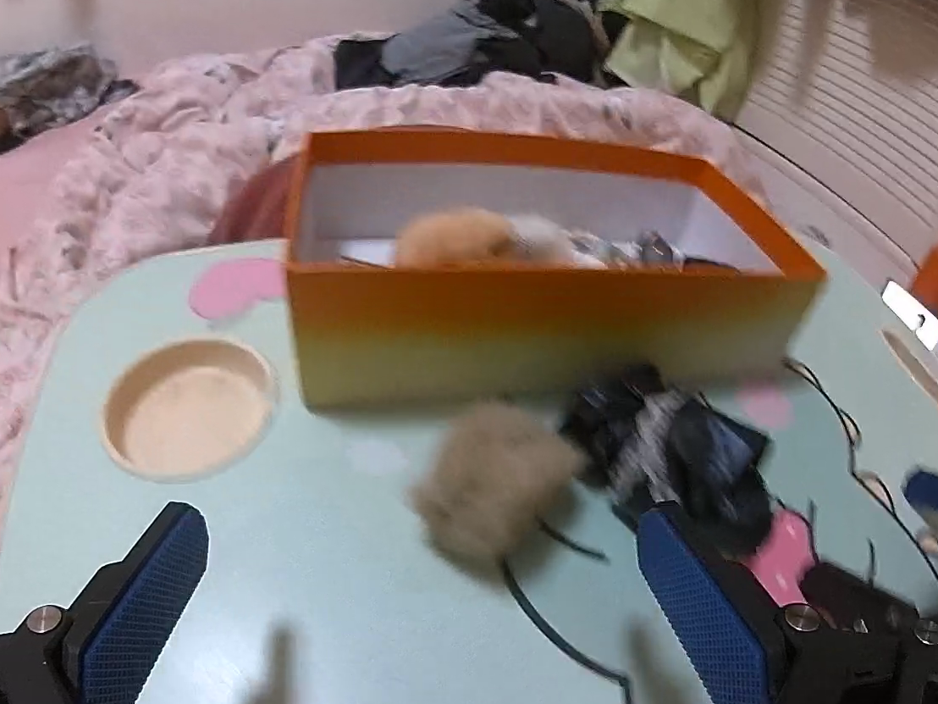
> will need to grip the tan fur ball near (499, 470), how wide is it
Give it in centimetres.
approximately 3.4 cm
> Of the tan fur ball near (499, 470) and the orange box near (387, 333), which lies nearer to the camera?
the tan fur ball
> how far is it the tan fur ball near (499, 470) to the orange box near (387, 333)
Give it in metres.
approximately 0.063 m
